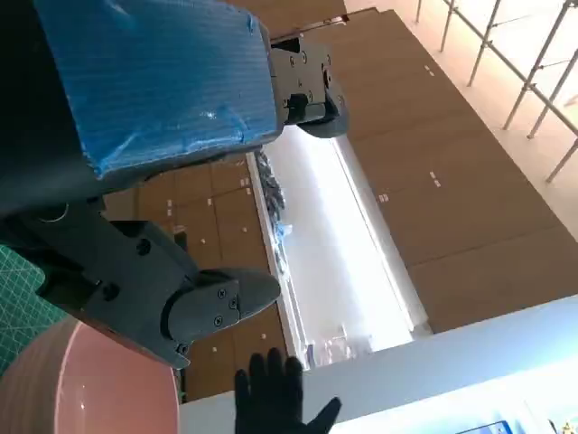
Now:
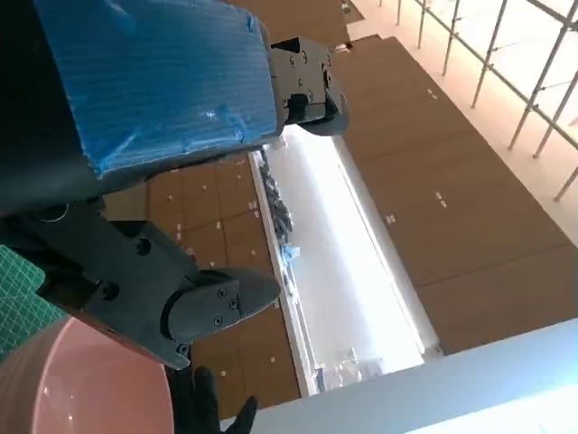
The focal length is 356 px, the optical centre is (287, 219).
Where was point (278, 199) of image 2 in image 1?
[271, 176]
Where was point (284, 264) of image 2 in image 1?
[275, 242]
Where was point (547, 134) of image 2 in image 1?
[543, 114]
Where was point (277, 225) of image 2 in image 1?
[269, 203]
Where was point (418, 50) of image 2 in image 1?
[416, 24]
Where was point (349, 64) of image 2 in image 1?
[345, 37]
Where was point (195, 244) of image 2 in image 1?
[186, 222]
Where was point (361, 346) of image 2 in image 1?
[351, 323]
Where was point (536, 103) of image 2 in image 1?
[533, 82]
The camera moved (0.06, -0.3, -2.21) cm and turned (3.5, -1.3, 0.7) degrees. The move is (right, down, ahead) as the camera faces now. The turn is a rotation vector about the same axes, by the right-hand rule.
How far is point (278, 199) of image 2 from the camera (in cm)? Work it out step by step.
Same point in image 1: (271, 176)
Lens distortion: small
Corrected for the turn = (271, 176) rotated by (-3.5, 1.3, -0.7) degrees = (279, 198)
Disparity in x = 279 - 278 = 1 px, too small to triangulate
Depth: about 268.2 cm
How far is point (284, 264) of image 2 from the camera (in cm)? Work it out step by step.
Same point in image 1: (275, 242)
Lens distortion: small
Corrected for the turn = (275, 242) rotated by (-3.5, 1.3, -0.7) degrees = (283, 264)
Disparity in x = 283 - 284 = -1 px, too small to triangulate
Depth: about 225.5 cm
